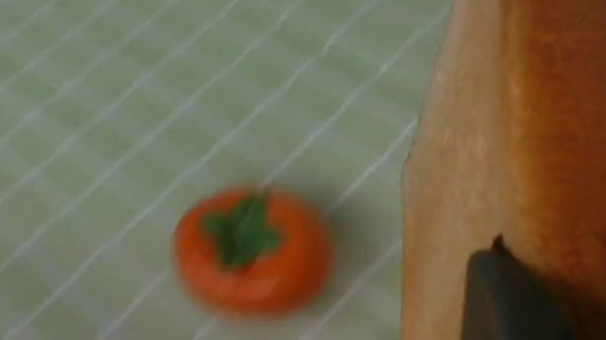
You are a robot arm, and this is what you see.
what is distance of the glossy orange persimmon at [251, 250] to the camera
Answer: 510 mm.
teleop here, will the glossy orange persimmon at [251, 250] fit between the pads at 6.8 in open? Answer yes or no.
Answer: Yes
